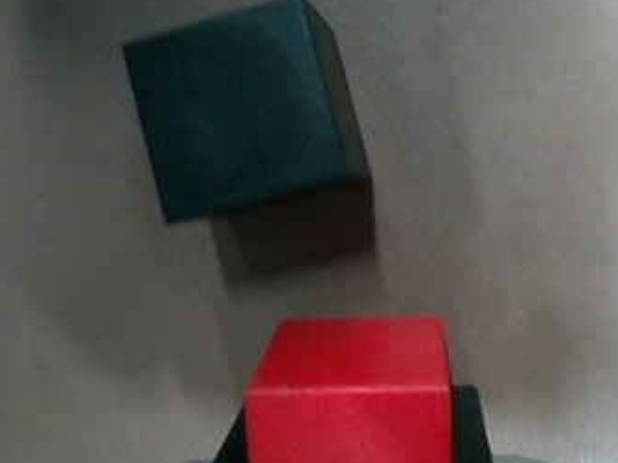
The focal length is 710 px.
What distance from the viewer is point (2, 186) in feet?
0.590

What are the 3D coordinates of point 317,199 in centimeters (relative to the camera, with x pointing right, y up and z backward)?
(0.2, 0.7, -16.4)

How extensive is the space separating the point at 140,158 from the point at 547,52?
0.096 metres

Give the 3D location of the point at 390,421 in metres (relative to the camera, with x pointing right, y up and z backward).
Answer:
(0.014, -0.031, -0.120)

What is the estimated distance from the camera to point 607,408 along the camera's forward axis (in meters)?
0.152

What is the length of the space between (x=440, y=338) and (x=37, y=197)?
0.101 m

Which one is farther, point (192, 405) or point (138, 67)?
point (192, 405)

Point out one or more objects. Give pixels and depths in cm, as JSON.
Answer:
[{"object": "black cube", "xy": [243, 129], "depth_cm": 12.8}]

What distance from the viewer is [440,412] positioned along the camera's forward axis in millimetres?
119

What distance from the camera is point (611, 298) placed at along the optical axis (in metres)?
0.151

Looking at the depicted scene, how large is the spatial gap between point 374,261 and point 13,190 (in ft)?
0.288

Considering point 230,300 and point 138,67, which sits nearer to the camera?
point 138,67

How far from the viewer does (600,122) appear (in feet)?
0.488

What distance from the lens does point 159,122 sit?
13.1cm

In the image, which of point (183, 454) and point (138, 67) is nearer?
point (138, 67)

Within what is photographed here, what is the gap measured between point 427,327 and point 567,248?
0.118 ft

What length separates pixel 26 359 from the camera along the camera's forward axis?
0.593 ft

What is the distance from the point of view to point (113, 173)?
17.3 cm
